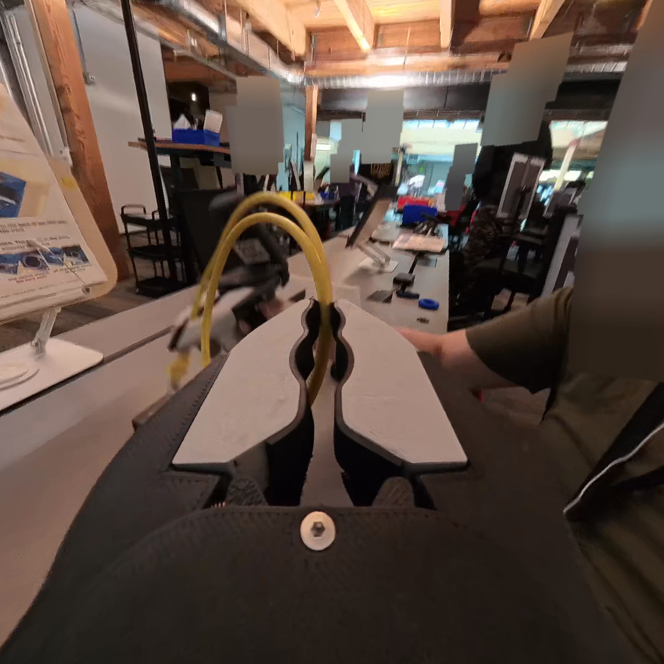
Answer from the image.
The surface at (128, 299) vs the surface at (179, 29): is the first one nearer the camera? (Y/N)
Y

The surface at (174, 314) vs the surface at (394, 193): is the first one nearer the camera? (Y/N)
Y

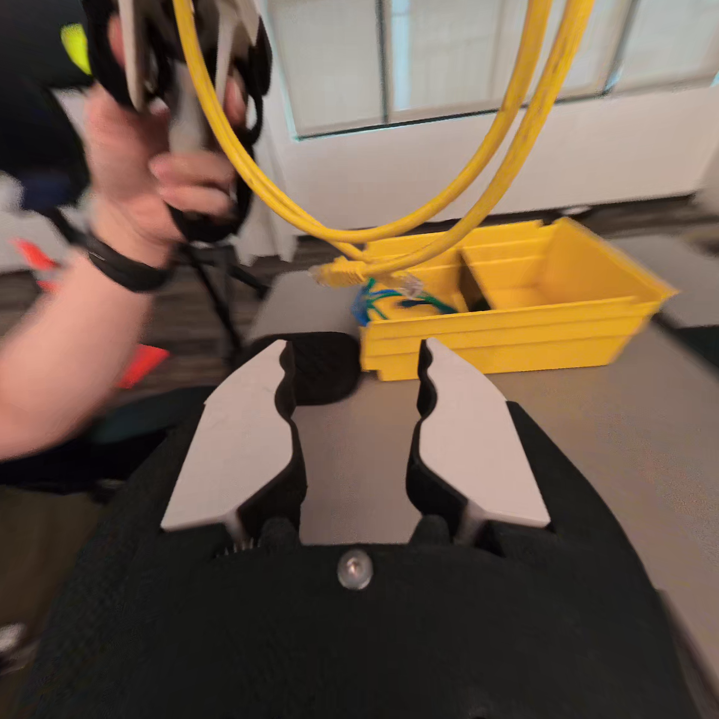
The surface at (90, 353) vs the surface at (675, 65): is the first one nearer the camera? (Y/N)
Y

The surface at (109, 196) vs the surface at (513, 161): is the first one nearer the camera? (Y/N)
N

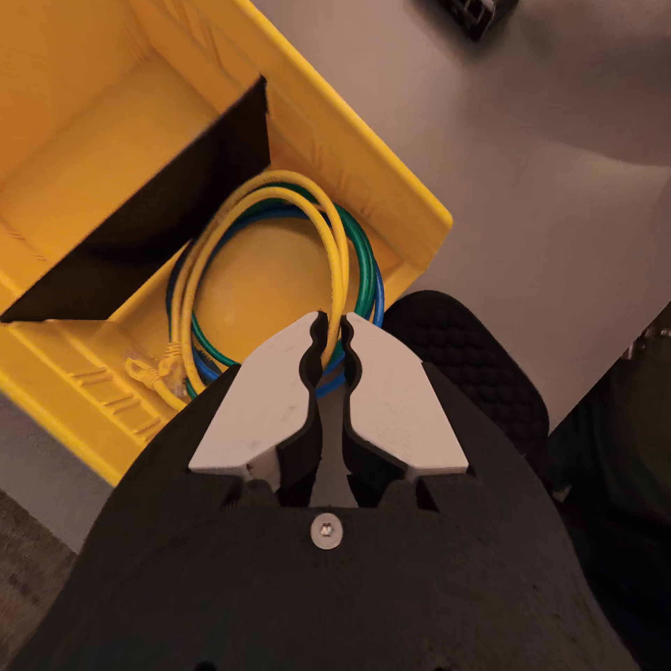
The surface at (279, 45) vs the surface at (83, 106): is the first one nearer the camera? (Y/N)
Y

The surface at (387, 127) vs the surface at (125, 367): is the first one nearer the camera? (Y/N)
N

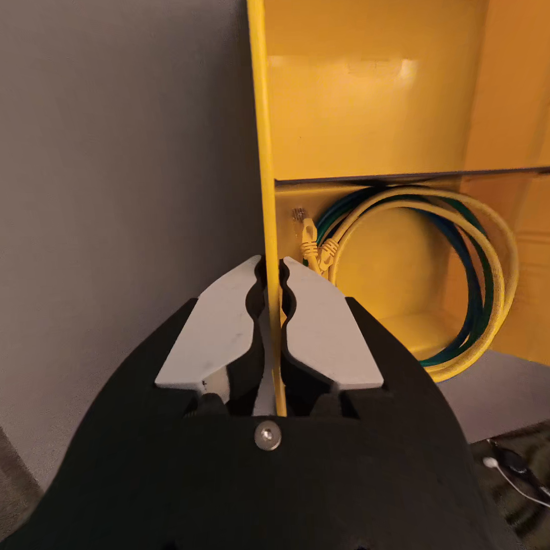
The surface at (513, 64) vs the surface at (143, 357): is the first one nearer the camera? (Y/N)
N

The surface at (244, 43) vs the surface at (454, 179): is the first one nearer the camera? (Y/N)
Y

